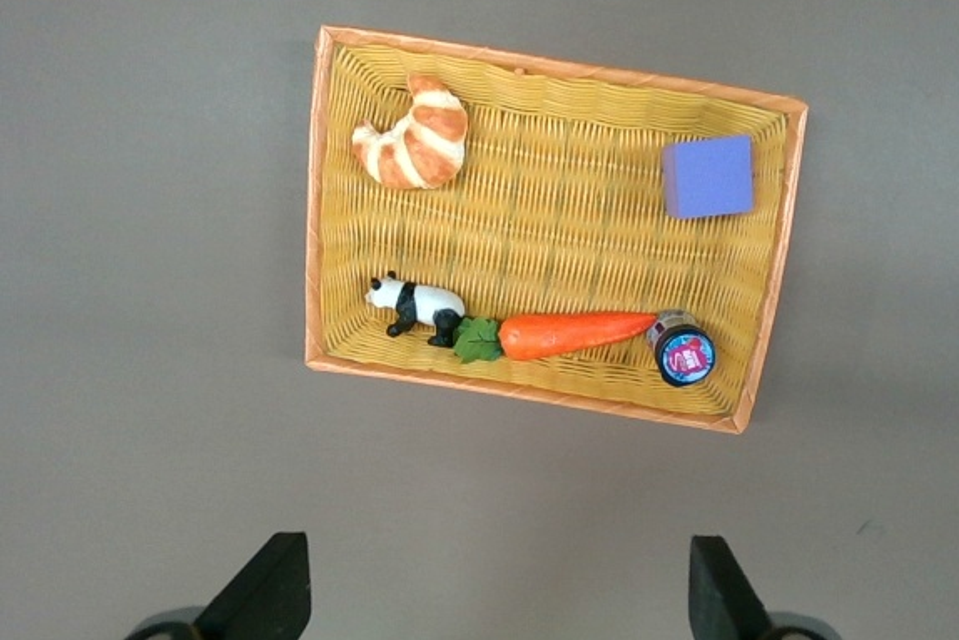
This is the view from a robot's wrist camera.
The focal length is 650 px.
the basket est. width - 11 inches
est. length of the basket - 16 inches
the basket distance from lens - 23 inches
